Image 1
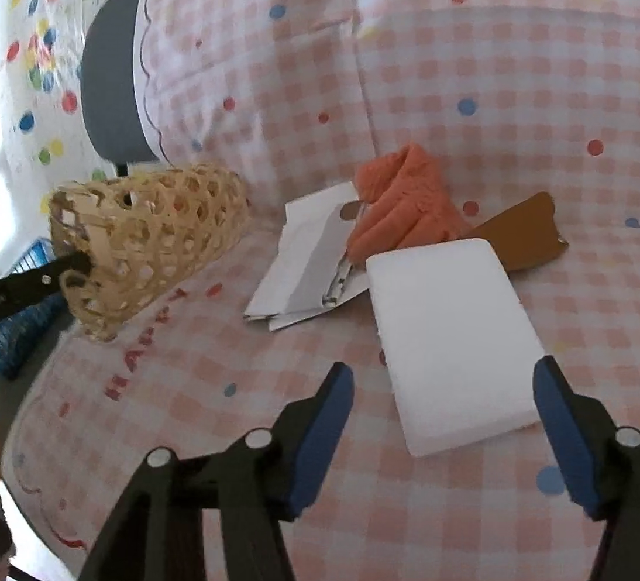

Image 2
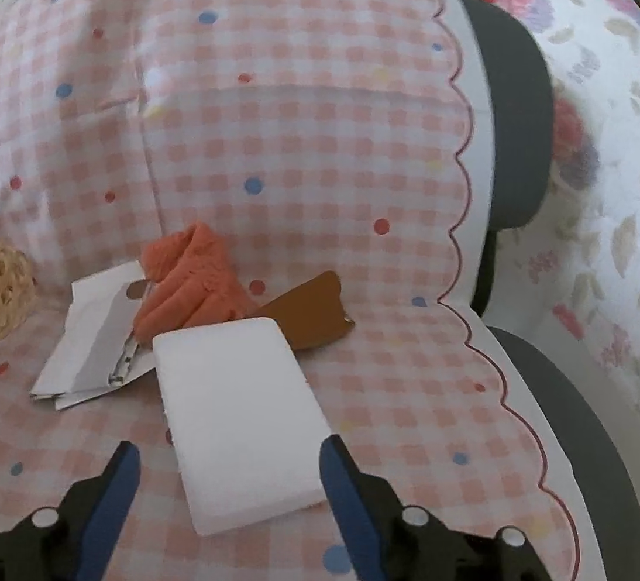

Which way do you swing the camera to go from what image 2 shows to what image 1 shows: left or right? Left.
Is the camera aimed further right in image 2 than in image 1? Yes.
